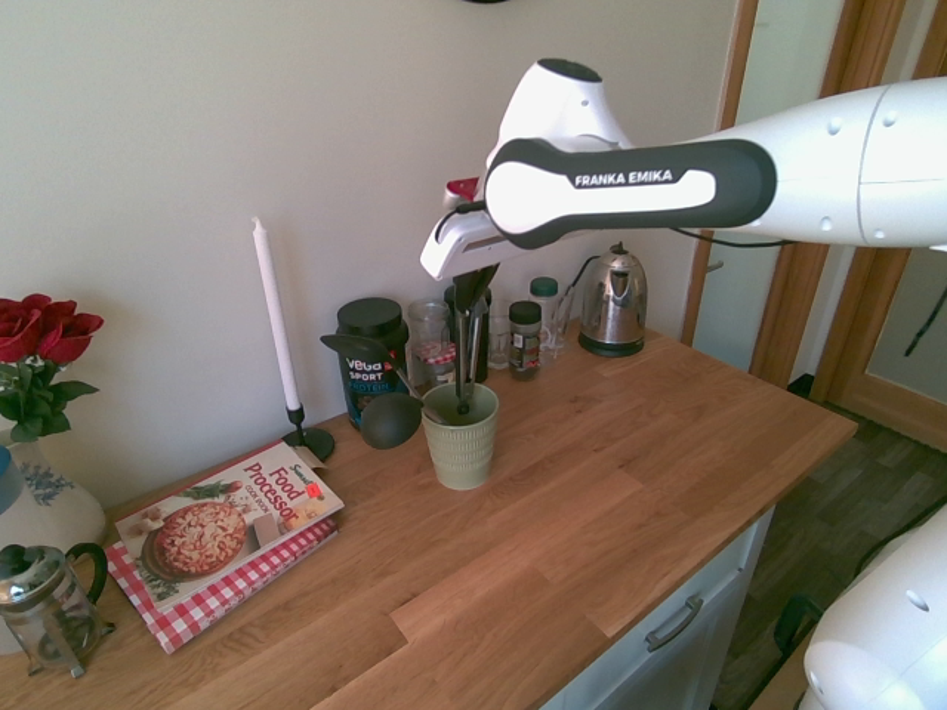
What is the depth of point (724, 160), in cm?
41.5
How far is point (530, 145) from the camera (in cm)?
51.4
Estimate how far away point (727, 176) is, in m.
0.42
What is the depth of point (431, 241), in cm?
67.5
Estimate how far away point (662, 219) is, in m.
0.46
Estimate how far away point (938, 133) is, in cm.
35.6
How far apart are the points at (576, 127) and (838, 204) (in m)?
0.26
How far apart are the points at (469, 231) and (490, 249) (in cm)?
6.3
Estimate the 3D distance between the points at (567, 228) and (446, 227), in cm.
18.1
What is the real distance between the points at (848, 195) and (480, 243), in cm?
38.7
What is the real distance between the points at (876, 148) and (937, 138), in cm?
3.8
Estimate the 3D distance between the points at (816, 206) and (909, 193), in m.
0.05
